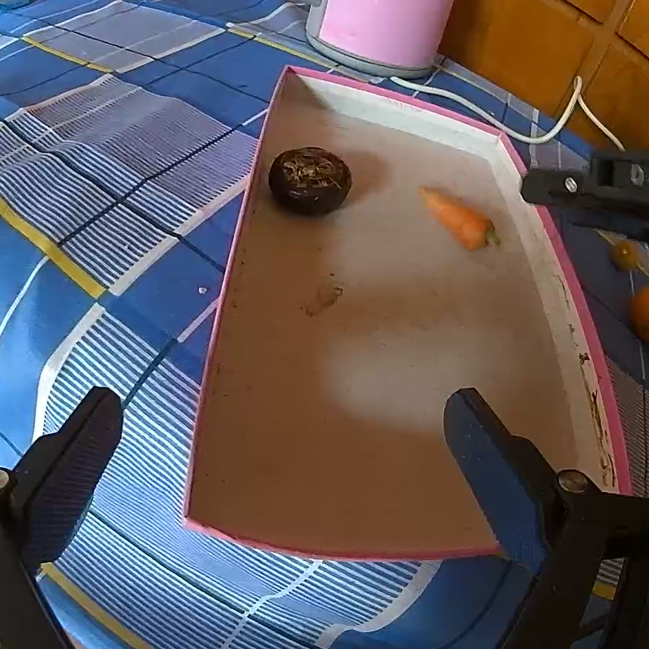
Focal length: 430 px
Horizontally speaking, does the shallow pink-rimmed tray at 590,341 need to move left or right to be in the middle of the image?
Answer:
left
In relation to the dark round fruit at 310,180, is the shallow pink-rimmed tray at 590,341 right or left in the image?
Answer:
right
what's the camera-frame offset from the small carrot at 460,218 to the dark round fruit at 310,180 (left/right, up/down, forward/back)? Use mm.
Answer:
left by 89 millimetres, up by 15 millimetres and back by 20 millimetres
To land on the shallow pink-rimmed tray at 590,341, should the small carrot move up or down on screen?
Answer:
down
From this view, does the dark round fruit at 310,180 appear narrower than 90 millimetres?
Answer:
yes
